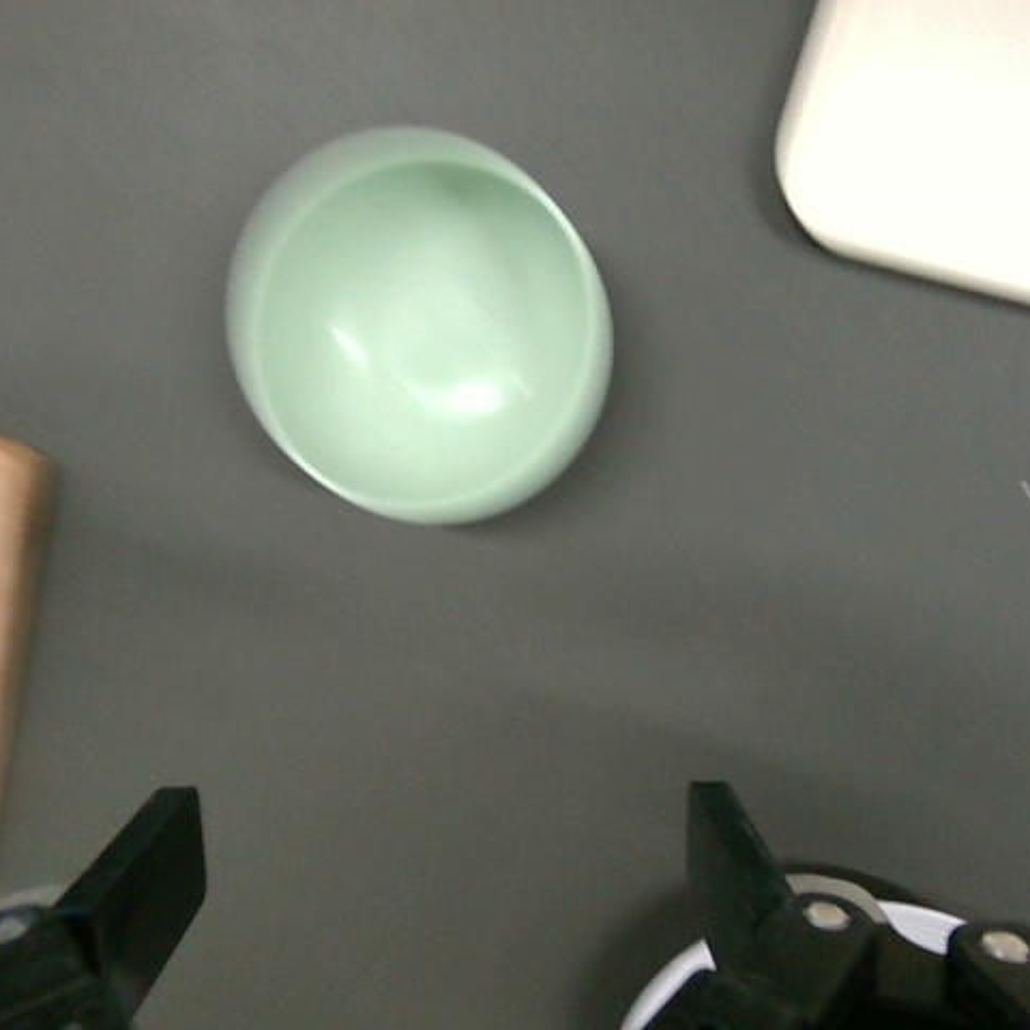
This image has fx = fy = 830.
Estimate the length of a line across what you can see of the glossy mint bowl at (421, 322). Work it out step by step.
Actual size ≈ 13.4 cm
Edge pixels: (288, 458), (548, 198)
Size in the image = √((548 − 288)² + (458 − 198)²) = 368 px
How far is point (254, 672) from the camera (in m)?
0.401
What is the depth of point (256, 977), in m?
0.442
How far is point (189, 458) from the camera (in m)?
0.379
